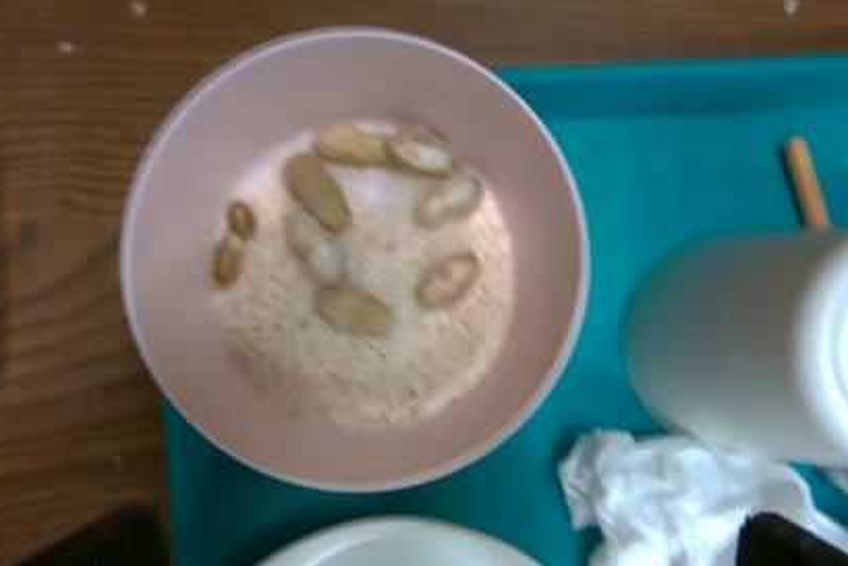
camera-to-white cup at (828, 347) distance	14.9 cm
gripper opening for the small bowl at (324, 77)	11.9 cm
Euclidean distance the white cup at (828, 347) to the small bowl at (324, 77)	14.6 cm
